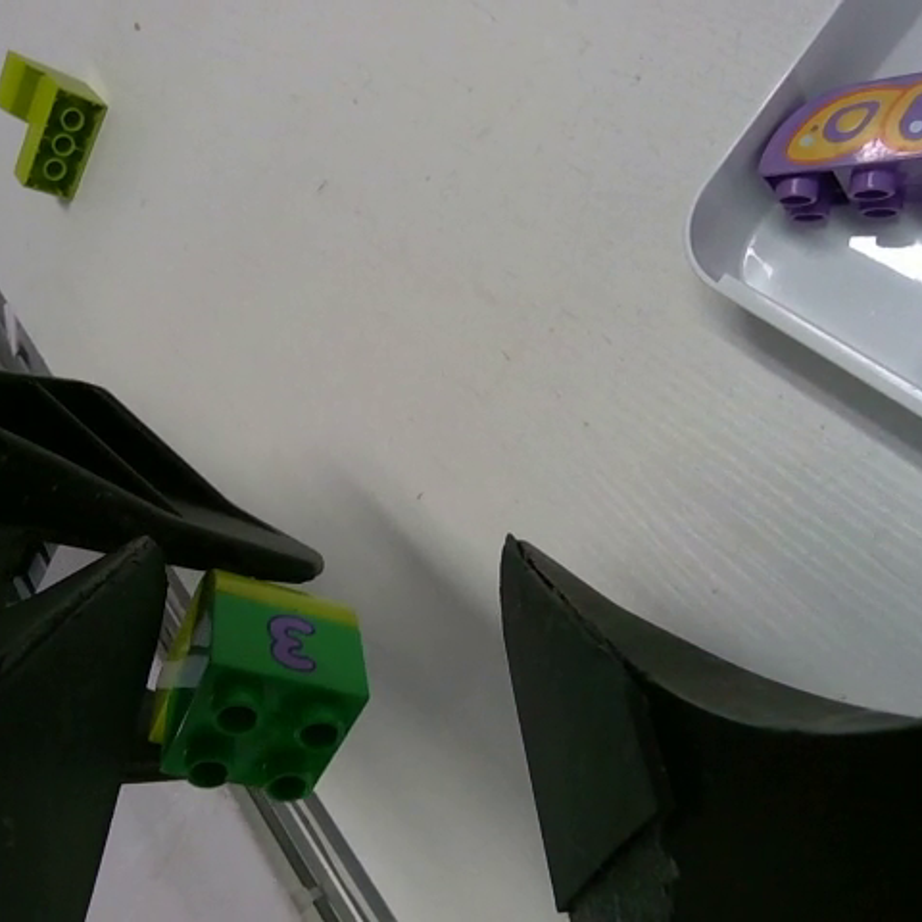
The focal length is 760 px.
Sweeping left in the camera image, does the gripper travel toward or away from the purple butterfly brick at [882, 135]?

Away from

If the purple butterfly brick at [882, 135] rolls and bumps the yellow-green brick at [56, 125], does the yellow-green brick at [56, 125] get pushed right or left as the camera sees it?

Left

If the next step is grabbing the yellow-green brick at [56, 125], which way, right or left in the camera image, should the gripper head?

Left

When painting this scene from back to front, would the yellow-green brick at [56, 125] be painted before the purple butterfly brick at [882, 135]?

Yes

